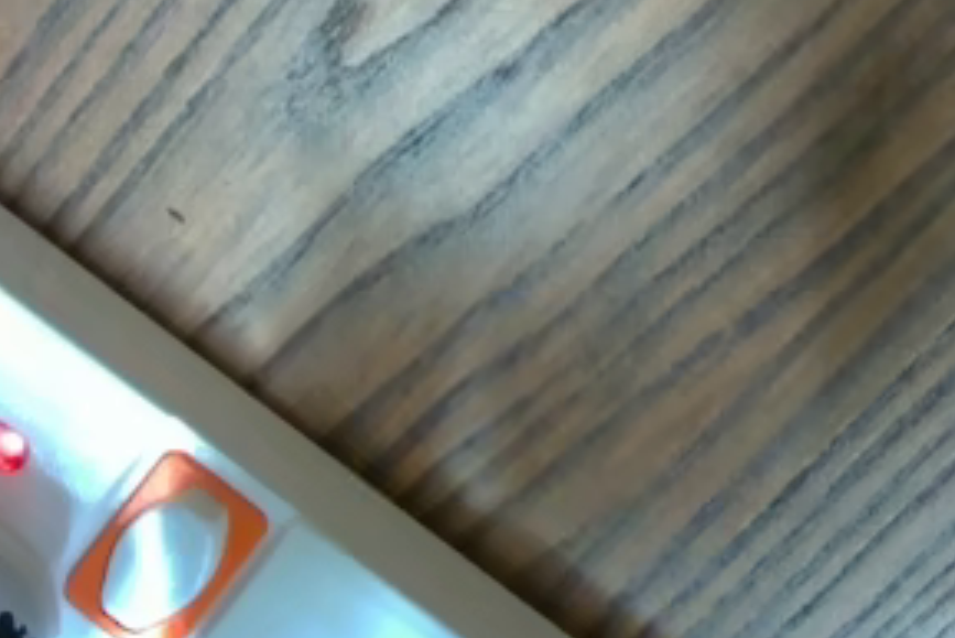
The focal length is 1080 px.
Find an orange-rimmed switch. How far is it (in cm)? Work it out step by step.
Pixel: (173, 550)
Edge pixels: (110, 631), (224, 485)
Size in the image = √((224 − 110)² + (631 − 485)²) = 185 px
Actual size ≈ 2.1 cm
Depth = focal length × actual size / size in the image = 1080 × 2.1 / 185 = 12.3 cm
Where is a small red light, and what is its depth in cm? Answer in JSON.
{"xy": [4, 447], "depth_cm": 12.5}
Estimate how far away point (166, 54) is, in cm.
14.1
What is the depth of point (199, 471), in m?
0.127
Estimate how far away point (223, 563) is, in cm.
12.6
